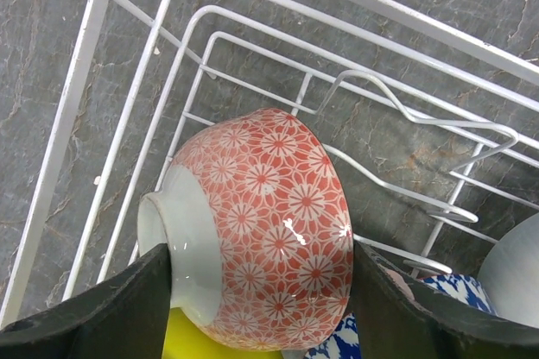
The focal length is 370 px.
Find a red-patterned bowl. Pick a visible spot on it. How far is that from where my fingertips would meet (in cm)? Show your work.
Where the fingertips would meet: at (261, 247), depth ≈ 14.9 cm
Red-patterned bowl: at (246, 209), depth ≈ 13.0 cm
Forward = object depth − fingertip depth = 13.0 − 14.9 = -1.9 cm
Right of the fingertips ≈ -0.5 cm
Down from the fingertips ≈ -1.6 cm
Distance = √(forward² + right² + down²) = √((-1.9)² + (-0.5)² + (-1.6)²) = 2.5 cm
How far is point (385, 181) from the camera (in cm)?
24.8
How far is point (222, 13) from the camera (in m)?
0.21
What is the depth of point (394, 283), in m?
0.10
